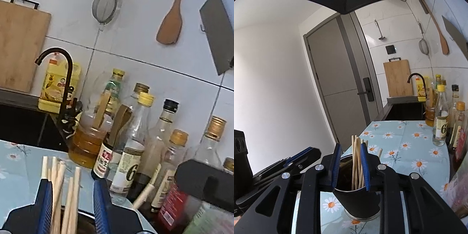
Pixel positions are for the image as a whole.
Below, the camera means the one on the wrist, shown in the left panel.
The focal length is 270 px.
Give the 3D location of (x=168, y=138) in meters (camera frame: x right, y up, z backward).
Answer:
(0.112, -0.046, -0.571)

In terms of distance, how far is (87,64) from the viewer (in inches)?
47.71

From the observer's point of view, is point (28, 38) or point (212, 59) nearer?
point (212, 59)

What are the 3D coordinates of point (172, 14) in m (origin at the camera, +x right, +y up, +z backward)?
(0.156, 0.271, -0.675)

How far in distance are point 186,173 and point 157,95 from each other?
0.577m

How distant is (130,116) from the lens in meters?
0.607

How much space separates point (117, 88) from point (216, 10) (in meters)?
0.394

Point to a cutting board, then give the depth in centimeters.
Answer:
(13, 47), 104.0 centimeters

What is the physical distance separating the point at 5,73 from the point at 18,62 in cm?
7.3

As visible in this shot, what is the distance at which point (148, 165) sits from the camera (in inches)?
22.29

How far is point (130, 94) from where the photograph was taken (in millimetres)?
832

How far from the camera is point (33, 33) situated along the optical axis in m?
1.058

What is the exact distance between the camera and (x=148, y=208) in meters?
0.538

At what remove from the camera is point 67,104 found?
1116 millimetres

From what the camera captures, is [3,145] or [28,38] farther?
[28,38]

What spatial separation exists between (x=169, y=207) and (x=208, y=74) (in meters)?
0.283

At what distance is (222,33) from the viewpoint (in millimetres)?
505

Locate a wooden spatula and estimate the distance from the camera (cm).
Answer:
(173,21), 67.0 cm

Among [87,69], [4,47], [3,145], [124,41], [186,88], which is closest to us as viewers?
[186,88]

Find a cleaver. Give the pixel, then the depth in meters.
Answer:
(225,47), 0.493 meters

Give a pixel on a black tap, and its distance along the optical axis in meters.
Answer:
[70,73], 1.032 meters
